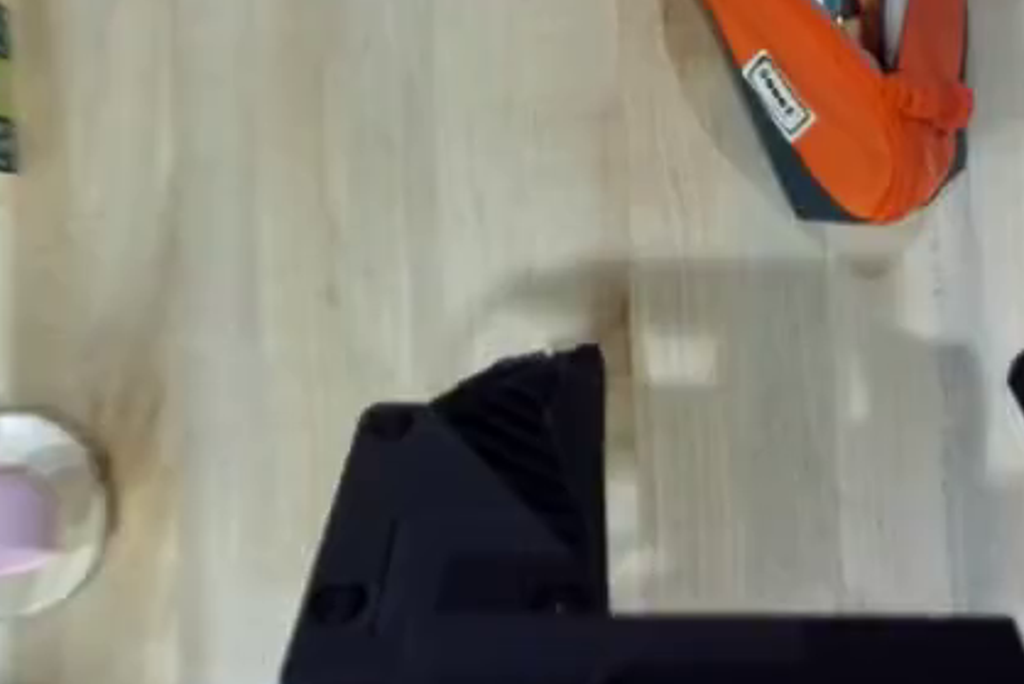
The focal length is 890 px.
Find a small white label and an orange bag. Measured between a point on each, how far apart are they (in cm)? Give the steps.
Small white label: pixel (792, 114), depth ≈ 37.0 cm
Orange bag: pixel (863, 131), depth ≈ 34.1 cm
Offset across the image ≈ 2.5 cm
Depth offset = 37.0 − 34.1 = 2.9 cm
Straight-line distance = √(offset across the image² + depth offset²) = √(2.5² + 2.9²) = 3.8 cm
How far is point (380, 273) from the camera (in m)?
0.433
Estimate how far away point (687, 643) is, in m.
0.095
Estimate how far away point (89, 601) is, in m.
0.445
